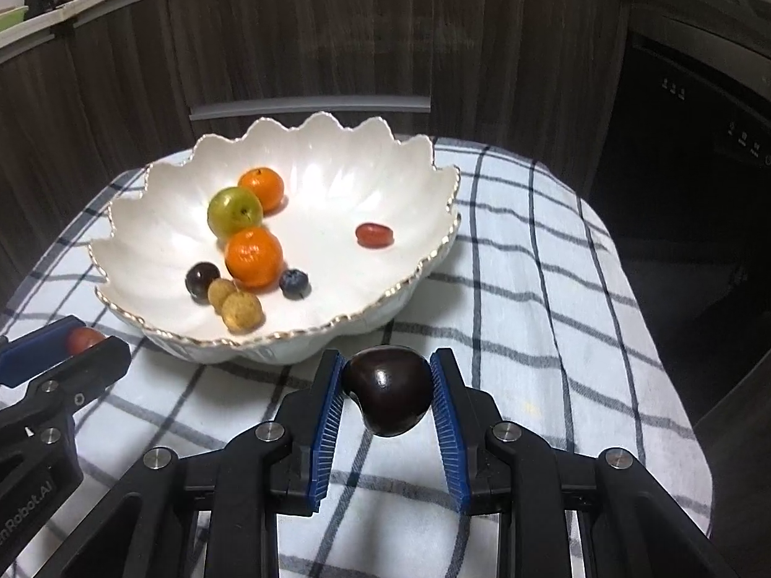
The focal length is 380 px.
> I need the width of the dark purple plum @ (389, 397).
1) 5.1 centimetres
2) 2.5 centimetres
2
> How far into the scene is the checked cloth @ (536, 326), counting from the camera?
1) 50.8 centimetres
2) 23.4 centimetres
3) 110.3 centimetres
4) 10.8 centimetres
2
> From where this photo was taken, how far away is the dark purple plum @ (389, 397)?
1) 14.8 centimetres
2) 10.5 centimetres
2
